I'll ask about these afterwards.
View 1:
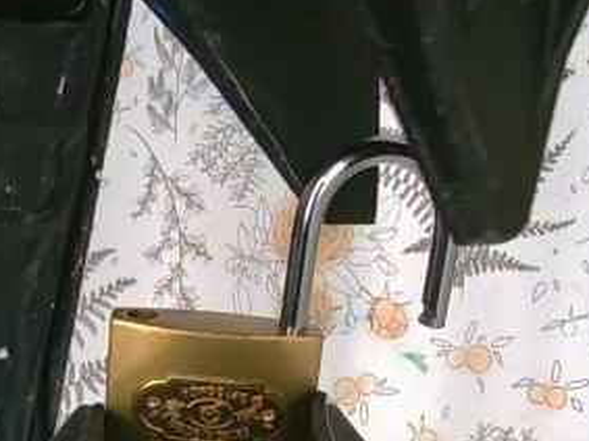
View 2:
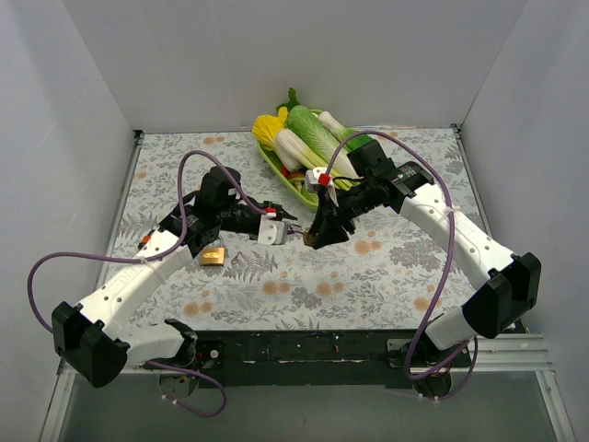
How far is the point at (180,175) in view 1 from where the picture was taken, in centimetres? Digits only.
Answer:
42.0
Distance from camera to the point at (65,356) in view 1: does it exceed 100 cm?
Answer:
No.
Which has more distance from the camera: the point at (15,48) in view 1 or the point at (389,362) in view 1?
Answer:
point at (15,48) in view 1
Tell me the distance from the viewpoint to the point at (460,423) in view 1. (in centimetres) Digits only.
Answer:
36.5
